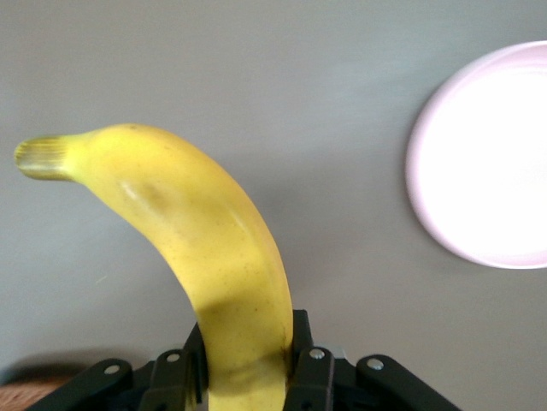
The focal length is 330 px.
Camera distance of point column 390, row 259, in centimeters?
Around 34.9cm.

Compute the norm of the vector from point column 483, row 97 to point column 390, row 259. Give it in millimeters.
Around 176mm.

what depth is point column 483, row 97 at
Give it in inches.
Around 11.7in.

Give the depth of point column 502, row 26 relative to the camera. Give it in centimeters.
Around 29.4cm.

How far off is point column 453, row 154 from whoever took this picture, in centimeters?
Around 31.1cm.

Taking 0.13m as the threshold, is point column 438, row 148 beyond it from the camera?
Yes.

